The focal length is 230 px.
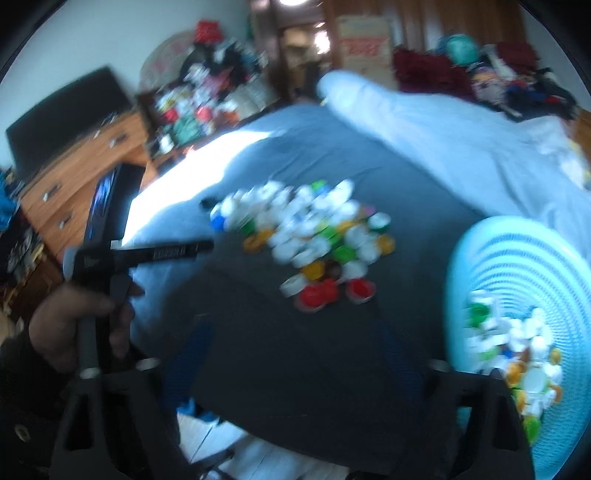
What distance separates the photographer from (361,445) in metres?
0.16

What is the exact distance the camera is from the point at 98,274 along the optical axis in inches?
5.33

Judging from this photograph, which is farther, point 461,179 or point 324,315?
point 461,179

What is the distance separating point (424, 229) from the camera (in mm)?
361

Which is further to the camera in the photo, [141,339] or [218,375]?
[141,339]

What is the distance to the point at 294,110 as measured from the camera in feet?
3.57

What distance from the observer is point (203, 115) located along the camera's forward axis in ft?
4.33

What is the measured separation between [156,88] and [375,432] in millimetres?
2065

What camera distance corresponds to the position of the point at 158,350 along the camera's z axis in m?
0.25

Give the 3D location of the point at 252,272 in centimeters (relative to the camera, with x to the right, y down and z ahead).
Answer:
(-5.5, 2.4, 32.2)

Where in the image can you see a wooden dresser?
(85,163)

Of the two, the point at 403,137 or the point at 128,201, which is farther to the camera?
the point at 403,137

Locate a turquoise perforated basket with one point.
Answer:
(517,277)

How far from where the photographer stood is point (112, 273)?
0.15 meters

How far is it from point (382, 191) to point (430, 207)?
0.363 ft

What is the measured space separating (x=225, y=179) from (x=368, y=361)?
53.7 cm

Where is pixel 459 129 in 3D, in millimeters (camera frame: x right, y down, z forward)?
(673, -502, 614)

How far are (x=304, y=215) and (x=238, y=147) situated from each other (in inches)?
21.19

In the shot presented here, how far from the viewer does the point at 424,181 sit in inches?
18.85

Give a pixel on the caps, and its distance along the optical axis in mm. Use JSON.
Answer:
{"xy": [307, 229], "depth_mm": 336}
